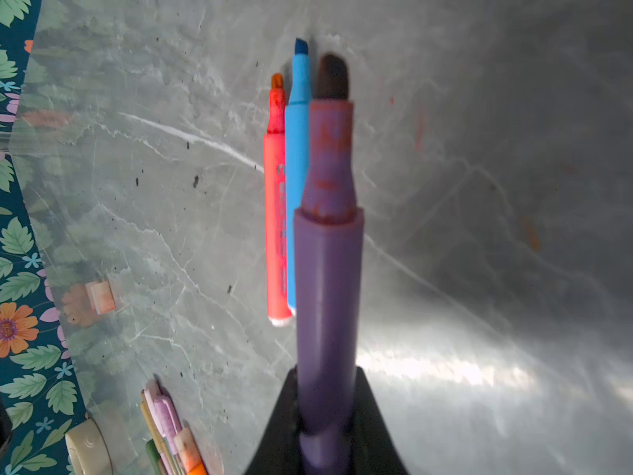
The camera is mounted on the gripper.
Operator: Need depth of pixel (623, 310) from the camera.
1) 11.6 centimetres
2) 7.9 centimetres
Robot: 2) 7.9 centimetres
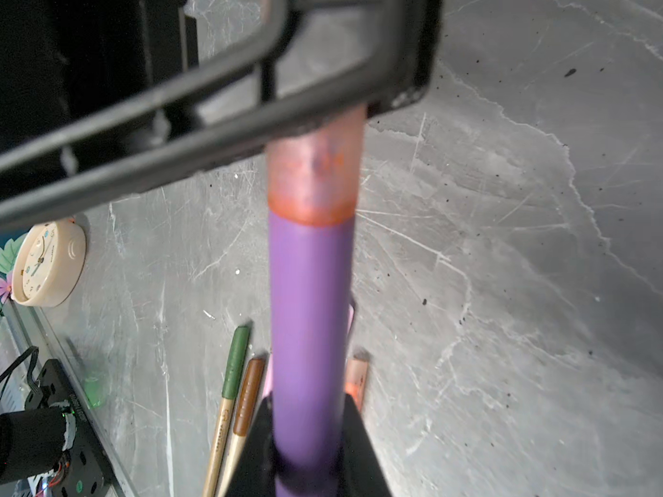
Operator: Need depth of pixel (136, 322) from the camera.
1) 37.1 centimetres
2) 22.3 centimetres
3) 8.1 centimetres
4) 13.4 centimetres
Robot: 1) 37.1 centimetres
